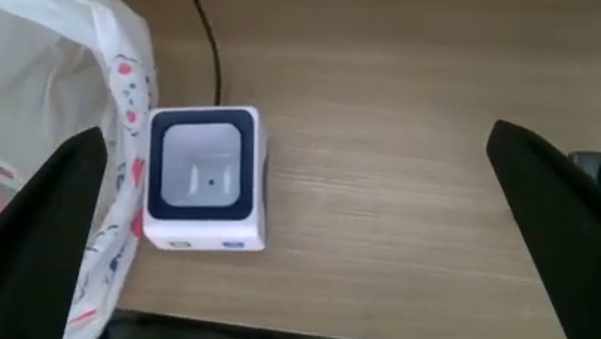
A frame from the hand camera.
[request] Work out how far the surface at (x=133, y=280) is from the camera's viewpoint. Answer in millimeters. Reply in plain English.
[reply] The surface at (x=133, y=280) appears at a camera distance of 424 mm.
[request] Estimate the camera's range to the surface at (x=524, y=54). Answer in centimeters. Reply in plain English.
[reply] The surface at (x=524, y=54) sits 50.2 cm from the camera.
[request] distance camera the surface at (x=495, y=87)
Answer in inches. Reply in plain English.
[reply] The surface at (x=495, y=87) is at a depth of 19.4 in.
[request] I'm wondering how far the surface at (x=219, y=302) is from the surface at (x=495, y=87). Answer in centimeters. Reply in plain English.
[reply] Measured in 3D, the distance from the surface at (x=495, y=87) to the surface at (x=219, y=302) is 33.3 cm.
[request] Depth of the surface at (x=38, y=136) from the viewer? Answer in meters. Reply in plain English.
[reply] The camera sees the surface at (x=38, y=136) at a depth of 0.458 m.
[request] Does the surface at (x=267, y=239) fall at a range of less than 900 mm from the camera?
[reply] Yep.
